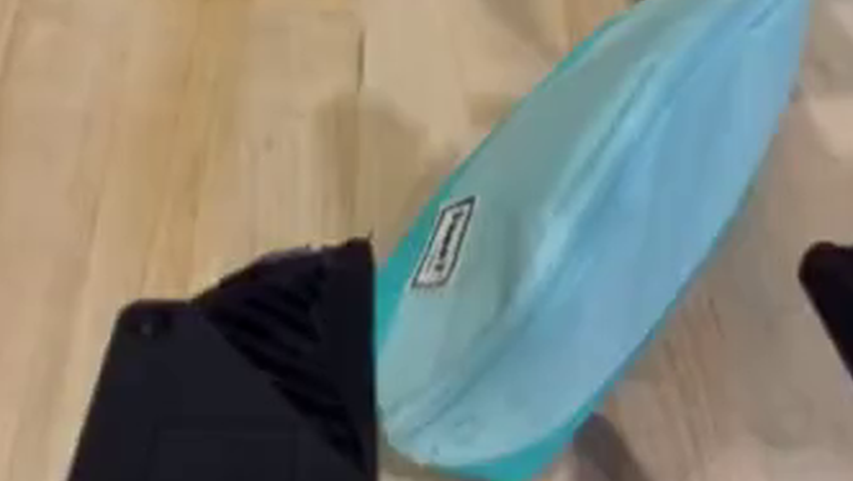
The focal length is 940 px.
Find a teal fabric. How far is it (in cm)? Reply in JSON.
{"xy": [527, 299], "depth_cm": 23.3}
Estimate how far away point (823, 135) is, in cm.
40.0
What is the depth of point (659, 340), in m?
0.34
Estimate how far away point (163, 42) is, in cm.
37.3
